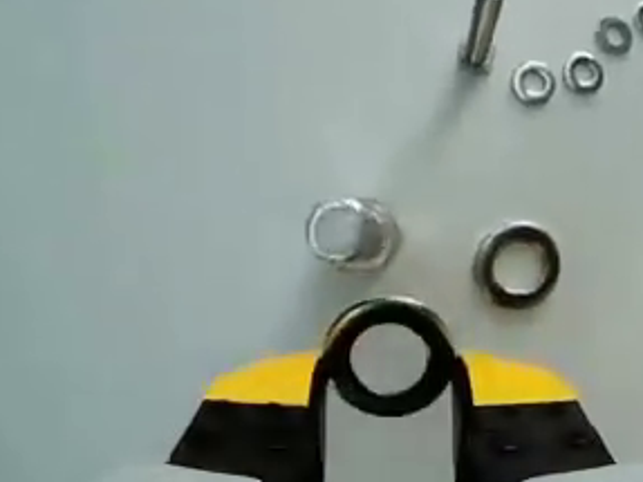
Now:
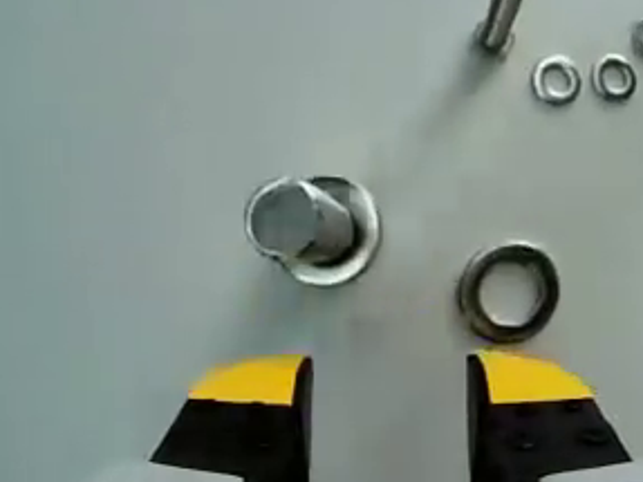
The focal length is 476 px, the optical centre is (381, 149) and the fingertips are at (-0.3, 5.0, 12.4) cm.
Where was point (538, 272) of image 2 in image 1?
[542, 248]
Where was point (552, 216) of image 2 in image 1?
[546, 197]
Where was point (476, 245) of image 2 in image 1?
[485, 228]
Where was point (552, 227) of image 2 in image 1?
[548, 206]
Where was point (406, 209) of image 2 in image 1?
[417, 210]
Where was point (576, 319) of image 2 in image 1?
[580, 286]
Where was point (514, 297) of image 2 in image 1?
[523, 268]
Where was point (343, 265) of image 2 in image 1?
[376, 256]
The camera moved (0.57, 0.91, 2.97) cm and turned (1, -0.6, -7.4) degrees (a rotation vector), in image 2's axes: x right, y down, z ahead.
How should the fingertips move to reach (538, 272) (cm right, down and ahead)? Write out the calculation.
Match in image 1: (542, 248)
Lens distortion: small
Without the rotation = (542, 248) rotated by (-1, 0.6, 7.4) degrees = (533, 277)
Disparity in x = 533 − 538 = -5 px, too small to triangulate
Depth ≈ 15.7 cm
Right of the camera ≈ 5.5 cm
Down from the camera ≈ 4.3 cm
From the fingertips = (right, down, depth) − fingertips = (5.5, 4.3, 15.7) − (-0.3, 5.0, 12.4) = (5.8, -0.7, 3.3) cm
Would closing now pinch that exact spot? no
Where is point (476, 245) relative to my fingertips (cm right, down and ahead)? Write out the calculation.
Match in image 1: (485, 228)
Lens distortion: small
Without the rotation = (485, 228) rotated by (-1, 0.6, 7.4) degrees = (479, 250)
Disparity in y = 250 − 245 = 5 px, too small to triangulate
Depth ≈ 16.2 cm
Right of the camera = (x − centre x) × depth ÷ focal length = (476 − 381) × 16.2 ÷ 476 = 3.2 cm
Down from the camera = (y − centre y) × depth ÷ focal length = (245 − 149) × 16.2 ÷ 476 = 3.3 cm
From the fingertips = (right, down, depth) − fingertips = (3.2, 3.3, 16.2) − (-0.3, 5.0, 12.4) = (3.5, -1.7, 3.8) cm
Would closing now pinch that exact spot? no
